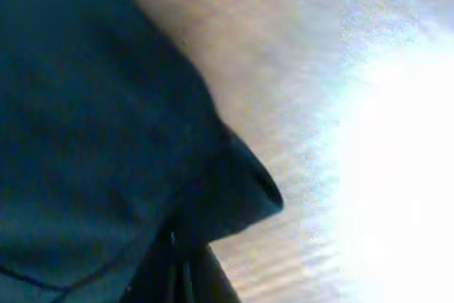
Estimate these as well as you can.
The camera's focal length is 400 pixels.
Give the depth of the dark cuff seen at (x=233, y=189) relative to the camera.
92 mm.
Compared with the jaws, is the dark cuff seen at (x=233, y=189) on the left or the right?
Right.
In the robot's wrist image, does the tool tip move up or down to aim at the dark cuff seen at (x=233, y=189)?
Up.
